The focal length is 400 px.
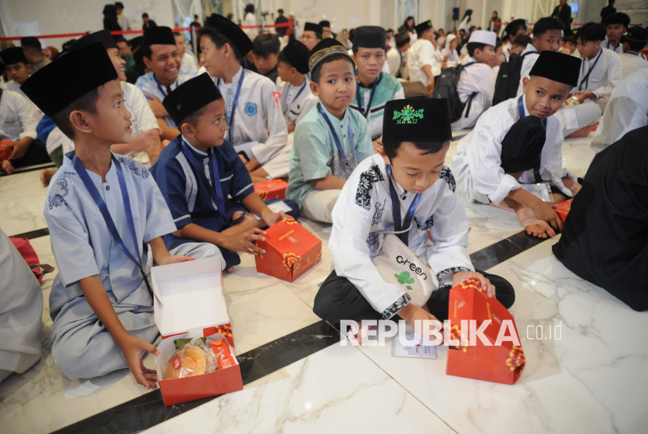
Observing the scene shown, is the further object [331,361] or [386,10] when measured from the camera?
[386,10]

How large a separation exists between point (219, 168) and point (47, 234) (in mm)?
1329

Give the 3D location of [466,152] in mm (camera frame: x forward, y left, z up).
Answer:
(2654, -944, 427)

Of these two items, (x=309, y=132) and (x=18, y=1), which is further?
(x=18, y=1)

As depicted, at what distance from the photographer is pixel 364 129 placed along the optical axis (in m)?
2.51

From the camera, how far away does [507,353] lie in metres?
1.17

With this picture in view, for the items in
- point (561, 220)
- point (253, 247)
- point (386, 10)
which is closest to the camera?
point (253, 247)

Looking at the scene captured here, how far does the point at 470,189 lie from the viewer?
2627mm

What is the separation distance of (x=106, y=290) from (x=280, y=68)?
284 cm

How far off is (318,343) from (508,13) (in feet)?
54.2

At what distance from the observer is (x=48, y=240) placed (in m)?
2.40

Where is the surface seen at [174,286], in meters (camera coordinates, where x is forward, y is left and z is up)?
(1.51, 0.56, -0.26)

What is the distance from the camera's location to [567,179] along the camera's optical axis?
2574 millimetres

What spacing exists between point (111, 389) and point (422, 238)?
1.27 metres

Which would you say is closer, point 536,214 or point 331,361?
point 331,361

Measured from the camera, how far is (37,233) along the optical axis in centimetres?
253

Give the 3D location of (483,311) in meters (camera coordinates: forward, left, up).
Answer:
(1.23, -0.49, -0.29)

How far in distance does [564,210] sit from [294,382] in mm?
1786

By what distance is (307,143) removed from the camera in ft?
7.47

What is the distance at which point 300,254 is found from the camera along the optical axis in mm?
1815

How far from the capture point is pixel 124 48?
6.17 metres

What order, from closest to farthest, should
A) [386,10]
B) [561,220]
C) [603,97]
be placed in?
1. [561,220]
2. [603,97]
3. [386,10]

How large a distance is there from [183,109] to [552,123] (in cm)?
212
